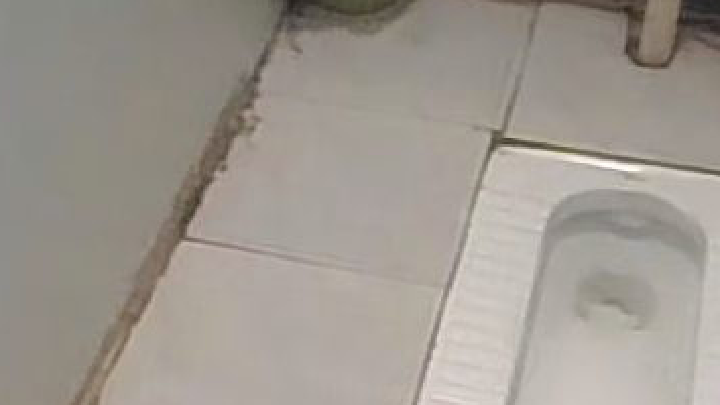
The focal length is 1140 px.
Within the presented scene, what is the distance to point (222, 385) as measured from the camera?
1429 mm

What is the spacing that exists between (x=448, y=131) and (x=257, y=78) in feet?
1.057

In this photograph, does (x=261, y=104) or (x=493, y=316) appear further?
(x=261, y=104)

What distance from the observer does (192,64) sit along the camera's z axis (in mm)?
1573

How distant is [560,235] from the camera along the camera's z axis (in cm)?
159.0

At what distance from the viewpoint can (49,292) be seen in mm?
1299

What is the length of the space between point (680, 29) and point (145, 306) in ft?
2.959

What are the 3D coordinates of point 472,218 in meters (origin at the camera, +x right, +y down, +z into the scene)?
(0.159, 0.023, 1.600)

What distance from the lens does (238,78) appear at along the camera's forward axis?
173.0cm

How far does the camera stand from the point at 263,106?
5.791ft

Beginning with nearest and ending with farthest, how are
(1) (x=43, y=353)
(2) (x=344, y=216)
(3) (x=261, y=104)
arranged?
1. (1) (x=43, y=353)
2. (2) (x=344, y=216)
3. (3) (x=261, y=104)

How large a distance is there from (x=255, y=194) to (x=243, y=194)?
0.057ft

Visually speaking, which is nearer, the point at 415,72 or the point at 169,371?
the point at 169,371

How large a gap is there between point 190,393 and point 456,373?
331 millimetres

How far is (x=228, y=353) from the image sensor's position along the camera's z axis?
1.461 meters

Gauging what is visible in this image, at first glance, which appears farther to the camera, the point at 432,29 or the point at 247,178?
the point at 432,29

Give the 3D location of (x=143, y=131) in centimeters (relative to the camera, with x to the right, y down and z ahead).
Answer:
(-28.0, -9.2, 147.5)

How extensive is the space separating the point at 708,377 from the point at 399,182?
0.508 metres

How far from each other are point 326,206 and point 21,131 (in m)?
0.523

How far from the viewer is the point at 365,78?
1.811 m

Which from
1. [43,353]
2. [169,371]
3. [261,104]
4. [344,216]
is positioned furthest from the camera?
[261,104]

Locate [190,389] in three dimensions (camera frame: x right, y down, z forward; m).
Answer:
(-0.211, 0.232, 1.427)

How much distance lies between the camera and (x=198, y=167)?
1.623 m
